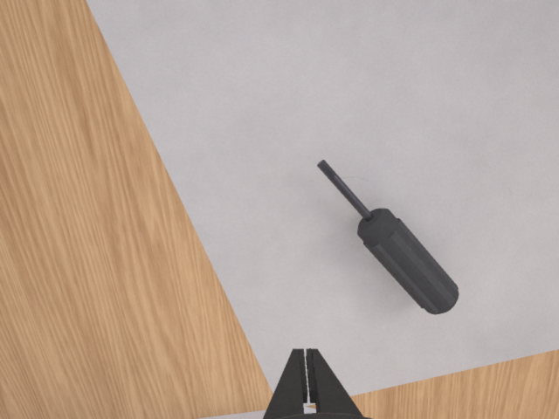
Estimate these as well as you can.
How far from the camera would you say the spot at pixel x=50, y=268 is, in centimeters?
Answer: It's roughly 23.9 centimeters from the lens.
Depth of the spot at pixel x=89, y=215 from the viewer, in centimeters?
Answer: The camera is 22.4 centimeters from the spot at pixel x=89, y=215.
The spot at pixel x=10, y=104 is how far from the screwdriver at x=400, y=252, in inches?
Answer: Looks like 8.8 inches.
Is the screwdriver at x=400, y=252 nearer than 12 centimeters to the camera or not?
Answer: nope
